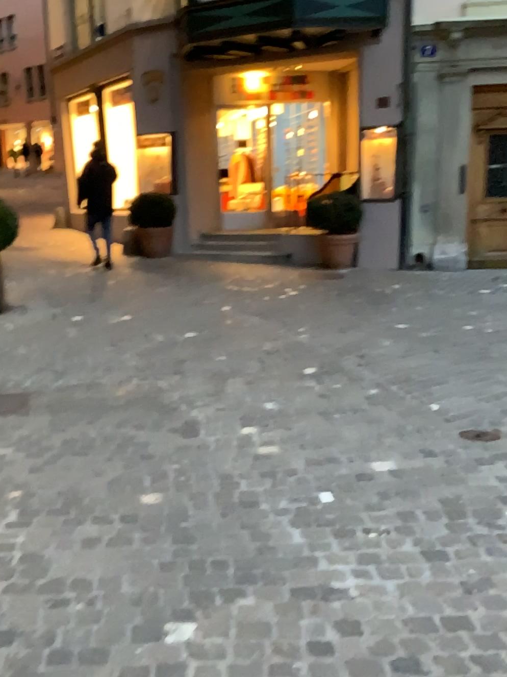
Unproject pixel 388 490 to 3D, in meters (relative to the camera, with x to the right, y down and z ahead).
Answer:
(0.57, 0.64, 3.44)

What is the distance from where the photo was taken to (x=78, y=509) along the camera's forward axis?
3.18 m

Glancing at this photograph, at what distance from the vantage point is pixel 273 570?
2.72m

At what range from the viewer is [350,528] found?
10.0 ft

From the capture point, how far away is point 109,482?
3.47 metres

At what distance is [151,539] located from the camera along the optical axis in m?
2.93

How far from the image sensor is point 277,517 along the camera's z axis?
316 centimetres

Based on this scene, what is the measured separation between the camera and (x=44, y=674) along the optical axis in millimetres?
2112

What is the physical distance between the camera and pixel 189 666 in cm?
217

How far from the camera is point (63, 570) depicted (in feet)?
8.81
